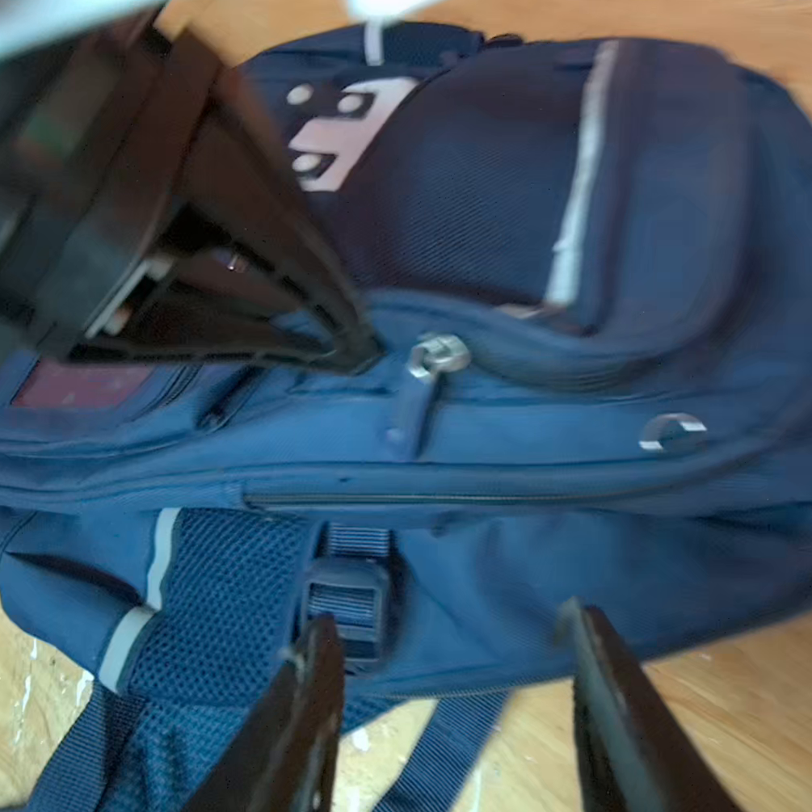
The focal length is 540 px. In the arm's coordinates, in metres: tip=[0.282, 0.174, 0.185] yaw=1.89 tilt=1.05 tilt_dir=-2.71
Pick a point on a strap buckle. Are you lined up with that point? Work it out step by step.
Strap buckle: at (347, 597)
Where the gripper would land if lowered straight down: (511, 665)
Offset right in the picture ≈ -0.055 m
Offset up in the picture ≈ 0.020 m
Picture right, in the arm's axes = (cos(yaw), sin(yaw)) = (cos(1.89), sin(1.89)) = (-0.314, 0.949)
Picture up, in the arm's axes = (-sin(yaw), cos(yaw)) = (-0.949, -0.314)
Move = offset right × picture right + offset up × picture up = -0.055 × (-0.314, 0.949) + 0.020 × (-0.949, -0.314) = (-0.002, -0.058) m
Goal = tip + move = (0.282, 0.174) + (-0.002, -0.058) = (0.280, 0.116) m
Length of the move = √((-0.002)² + (-0.058)²) = 0.058 m
Lined up (within 0.02 m)? 0.058 ≥ 0.02, so no
